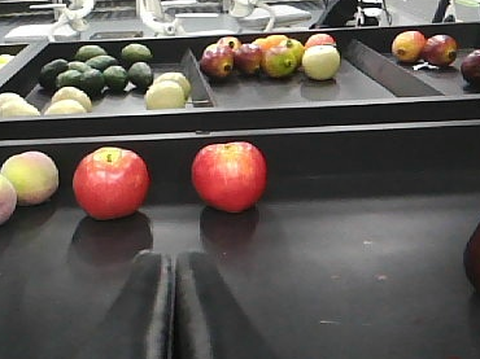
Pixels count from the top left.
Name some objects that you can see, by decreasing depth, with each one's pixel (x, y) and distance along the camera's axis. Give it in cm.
- red apple: [408, 47], 152.6 cm
- red apple: [247, 57], 150.2 cm
- red apple: [440, 51], 146.8 cm
- red apple: [217, 60], 146.4 cm
- red apple: [228, 176], 79.9 cm
- red apple: [110, 182], 79.5 cm

